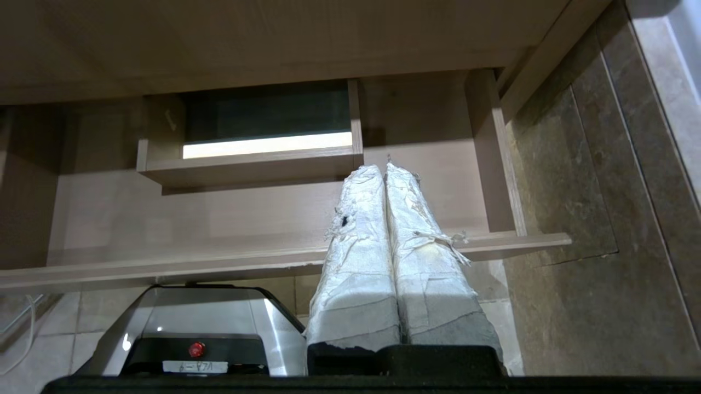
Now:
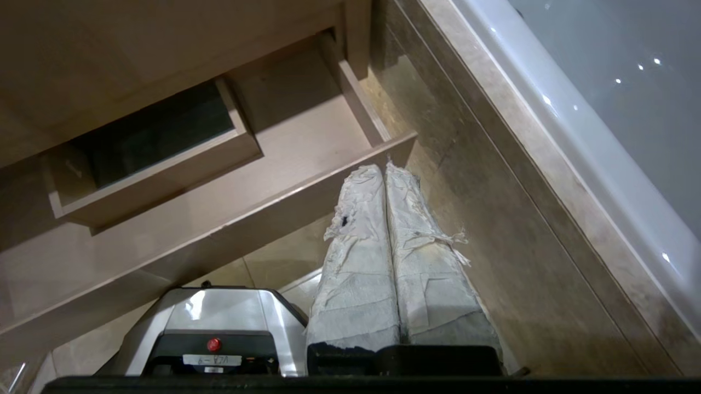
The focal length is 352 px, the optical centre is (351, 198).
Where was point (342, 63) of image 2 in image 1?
[495, 111]
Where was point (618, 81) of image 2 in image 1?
out of view
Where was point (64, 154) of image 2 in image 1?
[166, 100]
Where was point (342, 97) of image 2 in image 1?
[471, 143]
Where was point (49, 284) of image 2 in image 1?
[105, 228]
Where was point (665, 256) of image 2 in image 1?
out of view
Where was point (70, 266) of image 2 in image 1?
[130, 217]
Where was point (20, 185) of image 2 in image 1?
[114, 115]
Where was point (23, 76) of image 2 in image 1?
[167, 22]
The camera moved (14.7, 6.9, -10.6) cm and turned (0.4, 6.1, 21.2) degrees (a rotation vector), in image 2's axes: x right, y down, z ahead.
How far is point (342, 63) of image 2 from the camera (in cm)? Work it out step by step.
Same point in image 1: (495, 111)
Lens distortion: small
Without the rotation = (495, 111) rotated by (-0.4, -6.1, -21.2) degrees = (415, 78)
Parallax in x = 415 - 342 = 73 px
Pixels from centre = 415 - 351 = 64 px
Depth = (focal length × move right - pixels from centre × move ahead) / parallax = (352 × 14.7 - 64 × (-10.6)) / 73 = (5174.4 - (-678.4)) / 73 = 5852.8 / 73 = 80.2 cm
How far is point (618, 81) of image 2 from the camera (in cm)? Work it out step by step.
Same point in image 1: out of view, so can't triangulate
Depth by eye ≈ 90.6 cm
